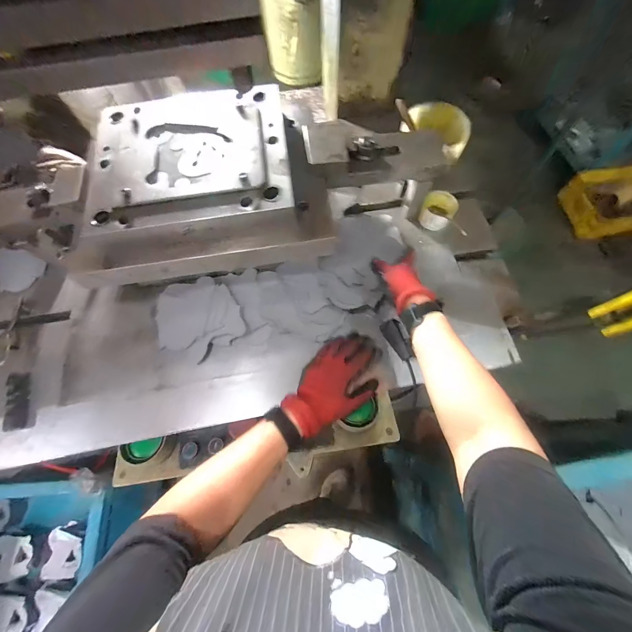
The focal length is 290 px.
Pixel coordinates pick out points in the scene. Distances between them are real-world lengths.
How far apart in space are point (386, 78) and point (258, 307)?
63.7 cm

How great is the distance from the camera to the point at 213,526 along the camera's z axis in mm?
314

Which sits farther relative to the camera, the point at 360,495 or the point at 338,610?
the point at 360,495

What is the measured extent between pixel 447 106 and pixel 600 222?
1.649 metres

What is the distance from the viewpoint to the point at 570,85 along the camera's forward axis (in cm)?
151.6

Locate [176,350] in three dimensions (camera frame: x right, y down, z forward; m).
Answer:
(-0.269, 0.067, 0.561)

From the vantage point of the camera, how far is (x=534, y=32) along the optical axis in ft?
4.961

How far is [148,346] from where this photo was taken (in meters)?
0.584

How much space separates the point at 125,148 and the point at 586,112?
6.994 ft

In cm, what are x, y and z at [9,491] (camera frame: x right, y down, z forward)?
(-124.2, 71.3, 117.8)

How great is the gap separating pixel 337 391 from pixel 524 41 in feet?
7.330

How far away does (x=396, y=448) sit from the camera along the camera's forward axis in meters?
1.257

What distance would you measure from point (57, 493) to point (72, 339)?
99.9 cm

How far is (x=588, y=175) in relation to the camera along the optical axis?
5.190 feet

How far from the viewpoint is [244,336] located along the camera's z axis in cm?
55.9

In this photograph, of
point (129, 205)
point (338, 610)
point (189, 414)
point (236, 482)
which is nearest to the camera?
point (338, 610)

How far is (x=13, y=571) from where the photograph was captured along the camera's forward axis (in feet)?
3.576

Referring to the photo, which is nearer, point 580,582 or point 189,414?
point 580,582

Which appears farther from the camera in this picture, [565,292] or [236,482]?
[565,292]

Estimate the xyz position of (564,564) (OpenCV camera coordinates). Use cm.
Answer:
(16.6, 16.6, 19.4)

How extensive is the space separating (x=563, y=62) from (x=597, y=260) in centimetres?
107.6

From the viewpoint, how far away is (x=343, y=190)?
0.656 m

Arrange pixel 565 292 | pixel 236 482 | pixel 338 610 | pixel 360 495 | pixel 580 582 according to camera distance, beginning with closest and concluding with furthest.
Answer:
pixel 580 582
pixel 338 610
pixel 236 482
pixel 360 495
pixel 565 292
